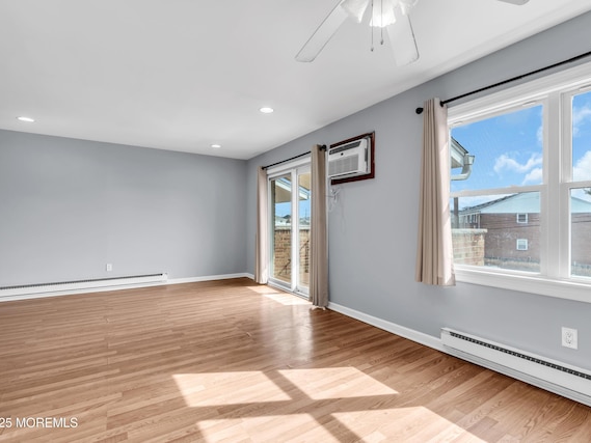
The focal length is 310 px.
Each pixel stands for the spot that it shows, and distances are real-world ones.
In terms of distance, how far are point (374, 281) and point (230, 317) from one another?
1790 mm

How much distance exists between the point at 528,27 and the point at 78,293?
6.34m

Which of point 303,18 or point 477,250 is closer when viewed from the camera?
point 303,18

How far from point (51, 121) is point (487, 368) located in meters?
5.68

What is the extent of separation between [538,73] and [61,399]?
3917 millimetres

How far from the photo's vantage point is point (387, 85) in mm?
2999

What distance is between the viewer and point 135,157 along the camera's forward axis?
5.55m

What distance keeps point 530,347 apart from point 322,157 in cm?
307

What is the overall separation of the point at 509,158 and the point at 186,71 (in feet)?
9.23

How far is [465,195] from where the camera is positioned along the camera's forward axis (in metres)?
2.66

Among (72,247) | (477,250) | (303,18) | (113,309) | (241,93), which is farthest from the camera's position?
(72,247)

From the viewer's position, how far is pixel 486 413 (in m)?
1.86

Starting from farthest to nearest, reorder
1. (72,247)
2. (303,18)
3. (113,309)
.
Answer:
(72,247)
(113,309)
(303,18)

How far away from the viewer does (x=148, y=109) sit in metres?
3.75

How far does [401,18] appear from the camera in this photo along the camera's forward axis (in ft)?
5.25

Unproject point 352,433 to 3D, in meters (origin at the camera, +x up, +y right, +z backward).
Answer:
(-1.18, 0.32, -1.72)

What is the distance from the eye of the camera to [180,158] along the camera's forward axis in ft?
19.5

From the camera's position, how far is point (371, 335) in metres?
3.18

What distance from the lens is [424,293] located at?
2907mm

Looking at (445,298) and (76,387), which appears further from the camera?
(445,298)

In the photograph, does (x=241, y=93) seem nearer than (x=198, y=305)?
Yes

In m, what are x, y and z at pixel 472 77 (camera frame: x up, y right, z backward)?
(1.20, 1.47, -2.53)

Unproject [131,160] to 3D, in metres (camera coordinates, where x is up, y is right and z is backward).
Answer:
(1.07, -2.85, -5.52)
